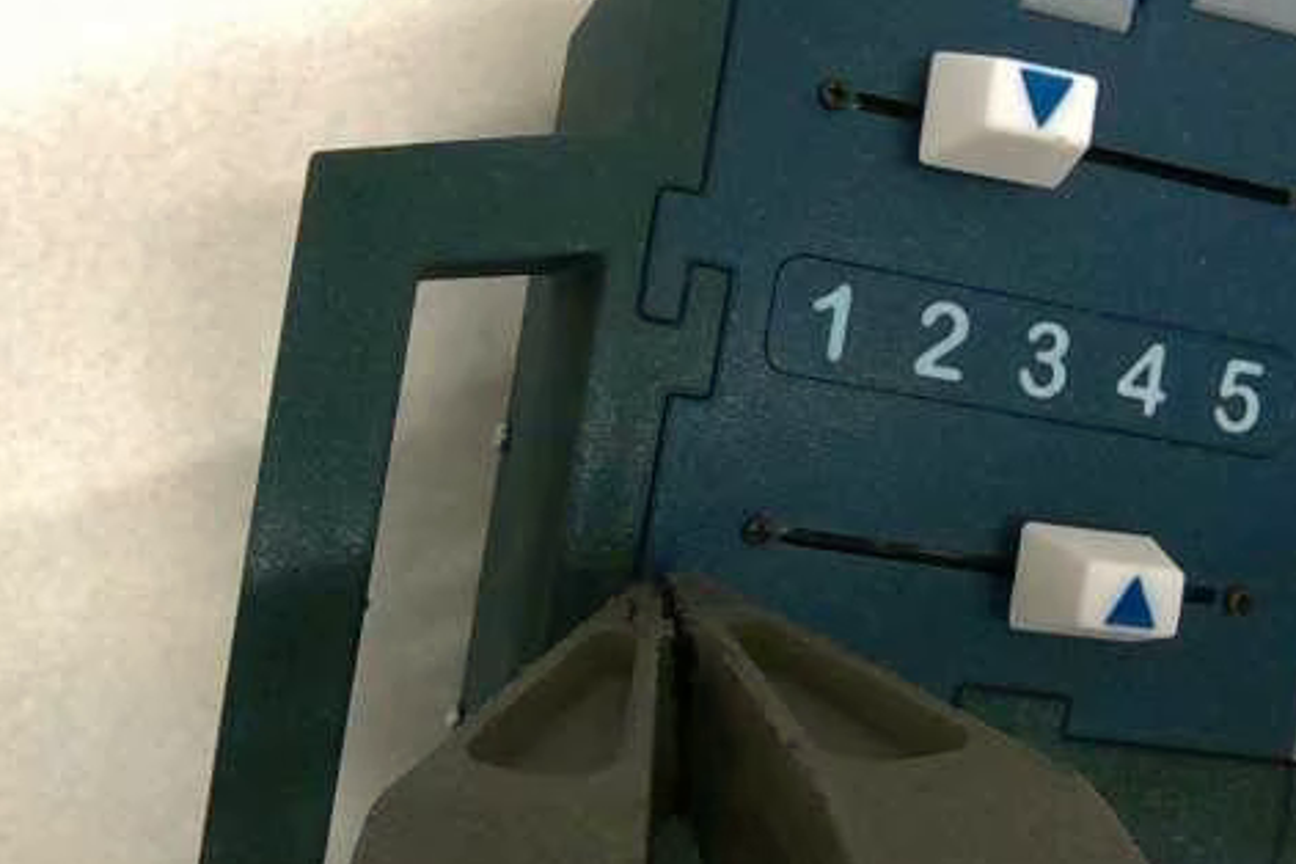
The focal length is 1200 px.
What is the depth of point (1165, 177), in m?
0.158
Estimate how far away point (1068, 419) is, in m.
0.157
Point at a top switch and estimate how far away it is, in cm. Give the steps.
Position in the image: (1005, 114)
Endpoints: (925, 103), (1090, 136)
Apparent size = √((1090 − 925)² + (136 − 103)²) = 168 px
True size ≈ 2.0 cm
Distance = focal length × true size / apparent size = 1200 × 2.0 / 168 = 14.3 cm
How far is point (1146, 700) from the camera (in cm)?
16.2
